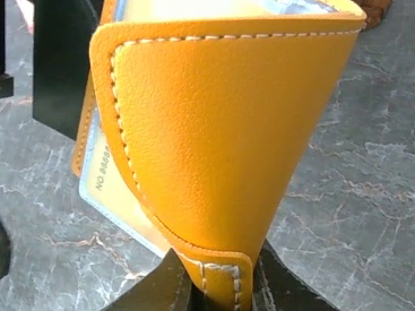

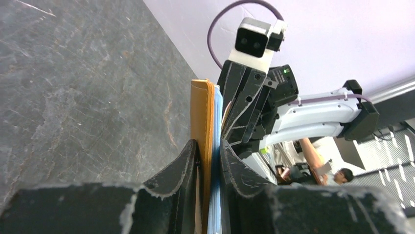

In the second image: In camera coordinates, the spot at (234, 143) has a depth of 27.1 cm.
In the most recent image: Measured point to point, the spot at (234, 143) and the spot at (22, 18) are 33.4 cm apart.
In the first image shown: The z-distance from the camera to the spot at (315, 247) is 23.8 cm.
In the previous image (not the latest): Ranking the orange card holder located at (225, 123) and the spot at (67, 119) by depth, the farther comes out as the spot at (67, 119).
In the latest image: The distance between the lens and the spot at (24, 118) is 23.9 cm.
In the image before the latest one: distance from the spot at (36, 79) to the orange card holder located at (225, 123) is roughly 13.7 cm
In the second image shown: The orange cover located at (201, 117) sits 11.3 cm from the camera.
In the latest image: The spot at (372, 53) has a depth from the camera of 66.8 cm.
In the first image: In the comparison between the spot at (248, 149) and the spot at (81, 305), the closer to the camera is the spot at (248, 149).
